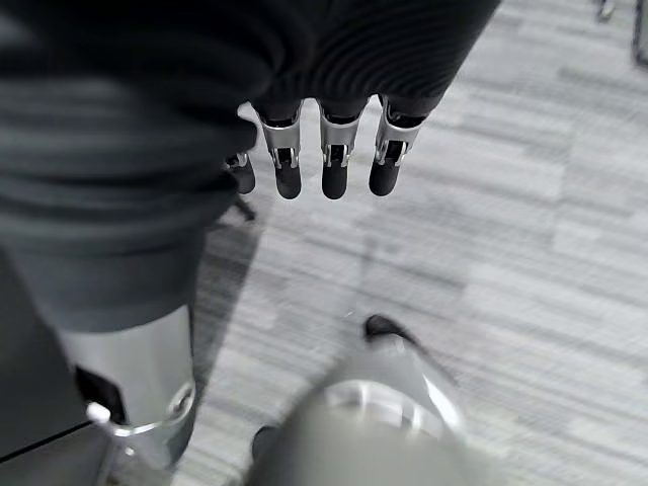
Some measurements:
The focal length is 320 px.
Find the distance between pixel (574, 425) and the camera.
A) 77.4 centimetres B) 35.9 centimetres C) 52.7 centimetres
C) 52.7 centimetres

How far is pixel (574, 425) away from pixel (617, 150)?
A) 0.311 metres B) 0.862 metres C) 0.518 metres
C) 0.518 metres

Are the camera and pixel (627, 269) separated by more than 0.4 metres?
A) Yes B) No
A) Yes

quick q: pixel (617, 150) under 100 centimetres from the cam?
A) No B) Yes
B) Yes

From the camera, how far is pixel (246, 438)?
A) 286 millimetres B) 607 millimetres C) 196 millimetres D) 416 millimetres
B) 607 millimetres

